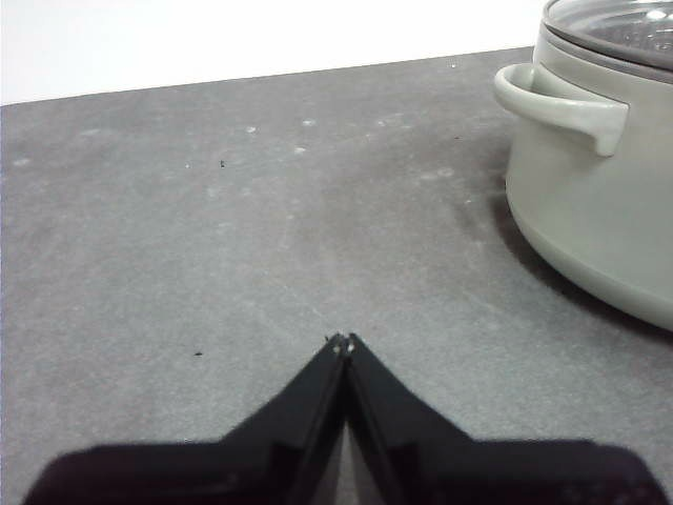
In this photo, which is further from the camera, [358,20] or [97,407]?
[358,20]

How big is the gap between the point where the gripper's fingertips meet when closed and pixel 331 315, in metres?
0.155

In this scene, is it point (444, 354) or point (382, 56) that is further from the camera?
point (382, 56)

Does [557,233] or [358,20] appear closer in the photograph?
[557,233]

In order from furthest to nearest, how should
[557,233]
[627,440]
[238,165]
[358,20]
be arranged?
[358,20], [238,165], [557,233], [627,440]

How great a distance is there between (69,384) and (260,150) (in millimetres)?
294

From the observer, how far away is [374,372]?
105mm

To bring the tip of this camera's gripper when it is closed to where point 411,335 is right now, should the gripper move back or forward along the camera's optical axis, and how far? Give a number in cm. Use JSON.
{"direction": "forward", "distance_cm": 13.7}

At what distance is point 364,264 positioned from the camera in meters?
0.325

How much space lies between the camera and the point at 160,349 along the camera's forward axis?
271 millimetres

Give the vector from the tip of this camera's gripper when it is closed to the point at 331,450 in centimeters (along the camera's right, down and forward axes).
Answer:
(-0.3, 1.7, -2.7)

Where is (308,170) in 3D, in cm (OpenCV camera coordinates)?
(-3.3, -7.7, 44.3)

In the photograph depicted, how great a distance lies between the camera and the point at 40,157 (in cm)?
50.3

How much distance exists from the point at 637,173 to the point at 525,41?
0.614m

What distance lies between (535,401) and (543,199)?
0.362 feet

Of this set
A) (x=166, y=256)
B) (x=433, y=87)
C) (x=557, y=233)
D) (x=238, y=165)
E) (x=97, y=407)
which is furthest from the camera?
(x=433, y=87)

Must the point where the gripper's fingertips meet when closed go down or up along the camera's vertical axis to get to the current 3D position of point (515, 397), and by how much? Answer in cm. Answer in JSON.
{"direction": "down", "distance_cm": 4.3}

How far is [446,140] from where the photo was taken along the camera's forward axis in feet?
1.577

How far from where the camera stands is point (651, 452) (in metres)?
0.207

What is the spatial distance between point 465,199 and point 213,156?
254 mm

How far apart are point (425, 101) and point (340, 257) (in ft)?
1.045

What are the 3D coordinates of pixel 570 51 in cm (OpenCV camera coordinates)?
(11.0, -9.8, 23.3)

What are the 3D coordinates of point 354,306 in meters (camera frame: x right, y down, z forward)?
(0.006, 0.033, 0.292)

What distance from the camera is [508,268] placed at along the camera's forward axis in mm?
313

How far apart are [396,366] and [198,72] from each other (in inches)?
22.96

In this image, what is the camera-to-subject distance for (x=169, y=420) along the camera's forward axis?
0.234 m

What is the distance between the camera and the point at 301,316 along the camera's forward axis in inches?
11.32
